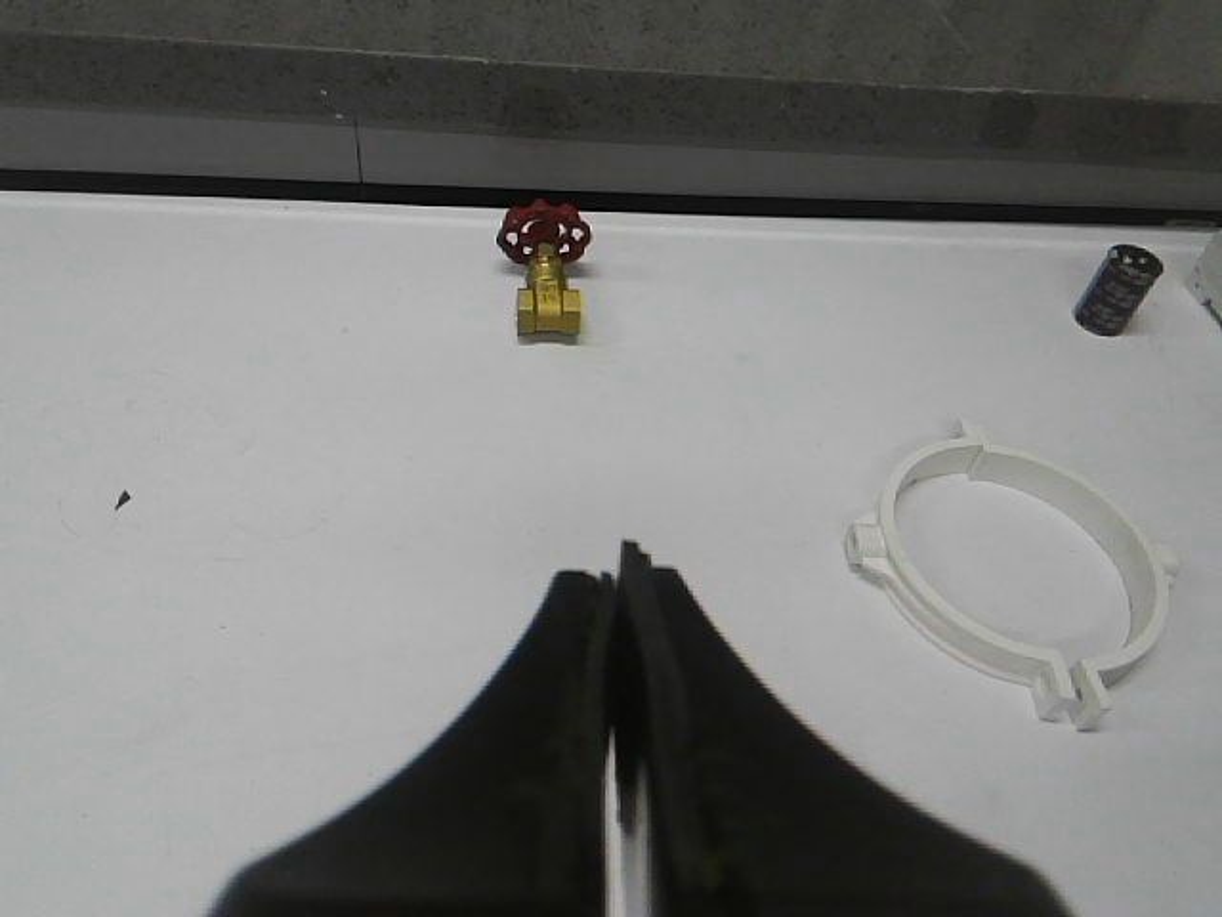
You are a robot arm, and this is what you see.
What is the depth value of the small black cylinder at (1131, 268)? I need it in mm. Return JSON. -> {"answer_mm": 518}
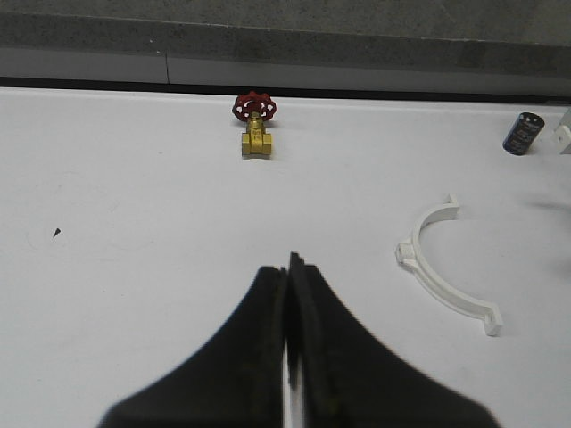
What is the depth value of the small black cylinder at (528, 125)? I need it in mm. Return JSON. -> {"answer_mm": 517}
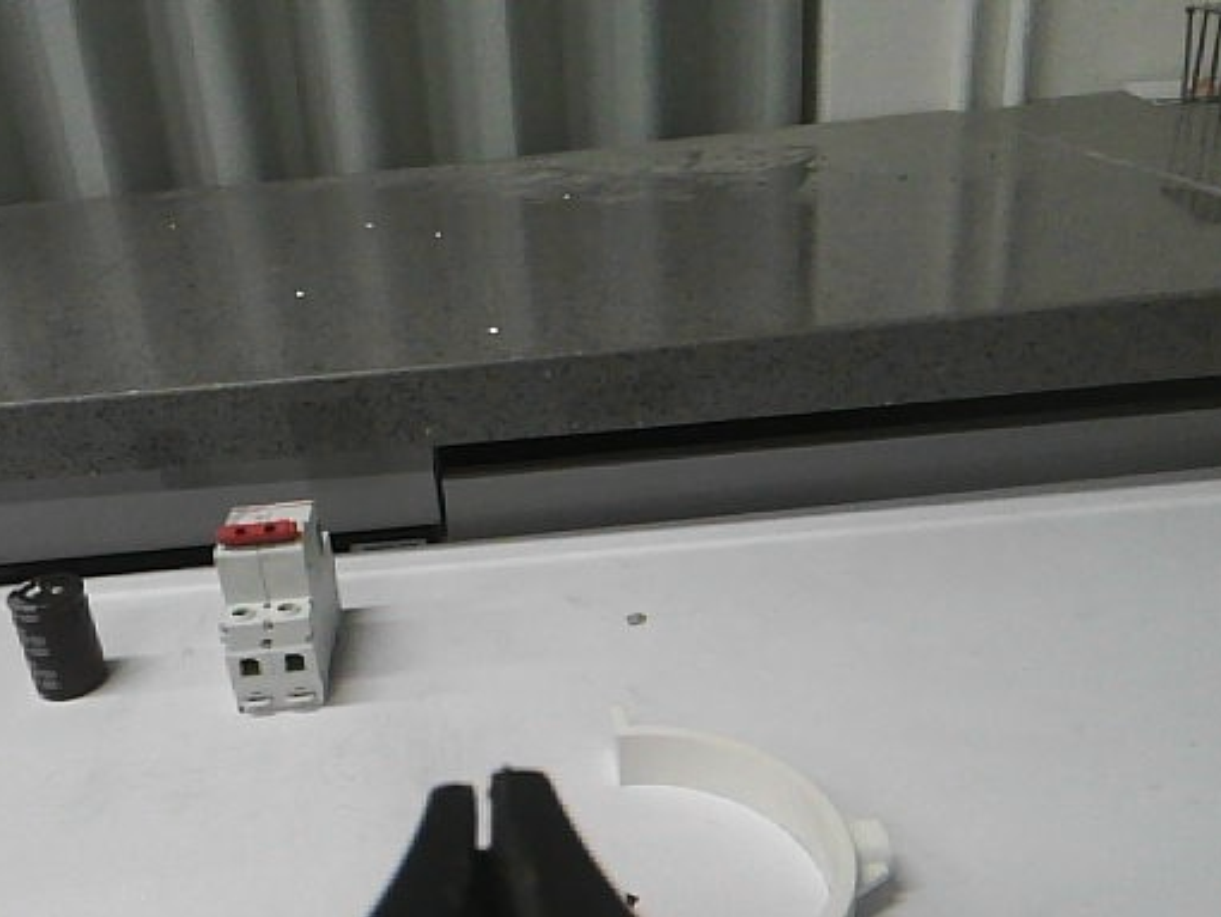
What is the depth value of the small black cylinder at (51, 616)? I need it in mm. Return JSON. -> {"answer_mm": 478}
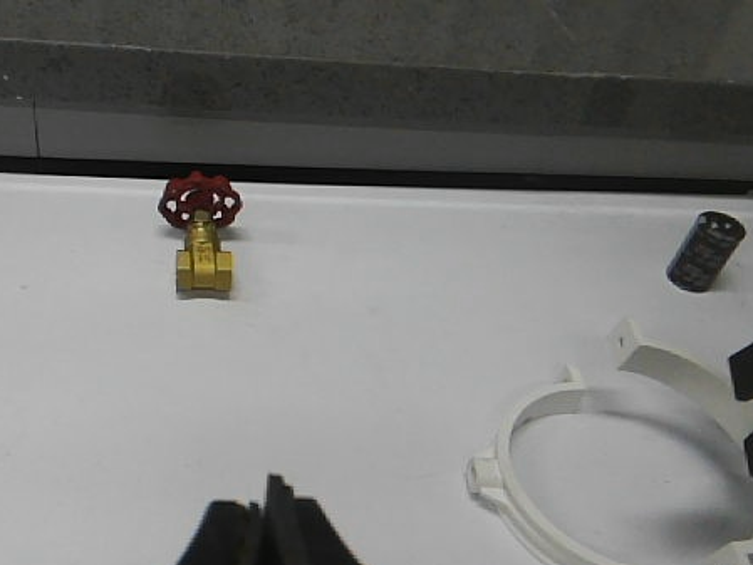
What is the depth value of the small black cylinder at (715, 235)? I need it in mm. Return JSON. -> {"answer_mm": 516}
